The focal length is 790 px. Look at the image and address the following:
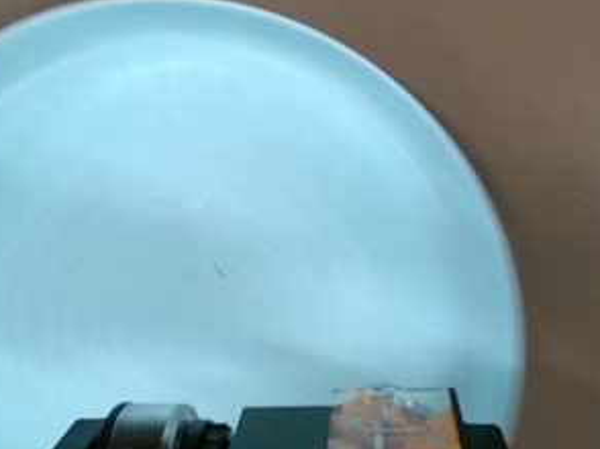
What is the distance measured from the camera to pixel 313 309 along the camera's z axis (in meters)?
0.23

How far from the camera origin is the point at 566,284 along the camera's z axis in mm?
224

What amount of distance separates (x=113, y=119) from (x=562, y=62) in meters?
0.12

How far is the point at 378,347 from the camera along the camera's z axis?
226 millimetres

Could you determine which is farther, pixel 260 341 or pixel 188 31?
pixel 260 341

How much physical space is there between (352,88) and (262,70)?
0.03 meters

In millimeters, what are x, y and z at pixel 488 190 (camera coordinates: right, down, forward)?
(53, -10, 220)

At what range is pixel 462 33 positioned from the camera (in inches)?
8.34

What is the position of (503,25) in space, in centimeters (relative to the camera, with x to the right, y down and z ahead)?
(5.5, -5.4, 21.1)

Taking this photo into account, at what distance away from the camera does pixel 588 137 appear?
215mm

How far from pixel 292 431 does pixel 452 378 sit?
0.09 meters

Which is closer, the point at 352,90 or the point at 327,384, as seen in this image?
the point at 352,90

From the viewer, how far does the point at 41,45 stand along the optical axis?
208 millimetres

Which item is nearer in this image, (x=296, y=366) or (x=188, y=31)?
(x=188, y=31)

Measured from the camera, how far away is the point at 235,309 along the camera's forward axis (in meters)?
0.23

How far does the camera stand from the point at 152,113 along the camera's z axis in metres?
0.22

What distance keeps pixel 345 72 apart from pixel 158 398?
0.357ft

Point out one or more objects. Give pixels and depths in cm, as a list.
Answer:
- pale blue plate [176,301]: 22.8 cm
